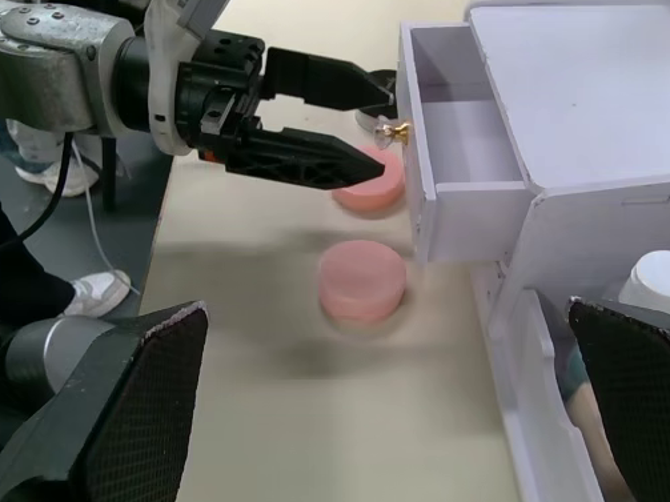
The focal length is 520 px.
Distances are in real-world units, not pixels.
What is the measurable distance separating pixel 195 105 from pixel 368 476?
0.20 metres

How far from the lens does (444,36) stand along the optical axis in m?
0.30

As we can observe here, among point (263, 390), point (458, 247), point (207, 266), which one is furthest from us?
point (207, 266)

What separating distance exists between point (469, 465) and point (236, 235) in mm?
207

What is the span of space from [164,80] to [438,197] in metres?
0.15

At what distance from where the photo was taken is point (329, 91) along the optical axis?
31.9cm

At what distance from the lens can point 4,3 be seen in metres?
0.28

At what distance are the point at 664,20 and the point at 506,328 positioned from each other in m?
0.19

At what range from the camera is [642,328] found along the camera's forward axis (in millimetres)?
79

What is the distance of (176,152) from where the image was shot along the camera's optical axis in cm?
28.4

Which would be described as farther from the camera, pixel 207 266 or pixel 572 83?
pixel 207 266

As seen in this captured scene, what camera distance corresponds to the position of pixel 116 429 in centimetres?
6.3

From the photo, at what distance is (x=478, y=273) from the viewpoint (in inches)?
11.73

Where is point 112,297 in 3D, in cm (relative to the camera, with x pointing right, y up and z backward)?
(-50.6, -10.7, -119.6)

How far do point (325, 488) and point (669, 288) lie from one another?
17.2 cm

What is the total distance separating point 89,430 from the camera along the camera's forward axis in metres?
0.06

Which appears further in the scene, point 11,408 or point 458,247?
point 11,408

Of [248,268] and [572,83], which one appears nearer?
[572,83]

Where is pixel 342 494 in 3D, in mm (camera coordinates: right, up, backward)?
(4, -116, -245)

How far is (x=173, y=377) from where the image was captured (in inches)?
3.21

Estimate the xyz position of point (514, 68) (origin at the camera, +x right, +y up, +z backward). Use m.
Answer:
(0.091, 0.092, -0.265)

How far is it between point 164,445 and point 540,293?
0.21 m

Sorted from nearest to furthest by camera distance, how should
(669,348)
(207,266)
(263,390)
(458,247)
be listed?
(669,348), (458,247), (263,390), (207,266)
